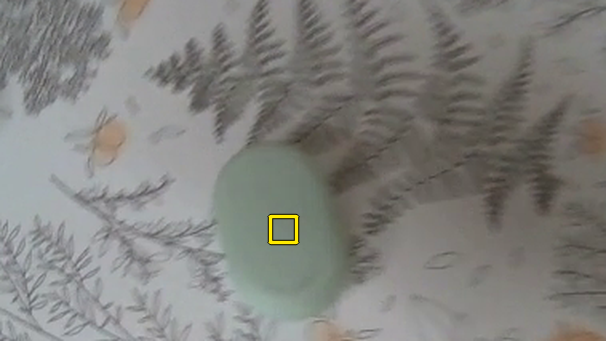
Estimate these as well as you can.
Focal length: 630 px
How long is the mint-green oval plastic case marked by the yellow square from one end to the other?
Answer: approximately 60 mm
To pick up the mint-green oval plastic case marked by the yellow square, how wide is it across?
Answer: approximately 40 mm
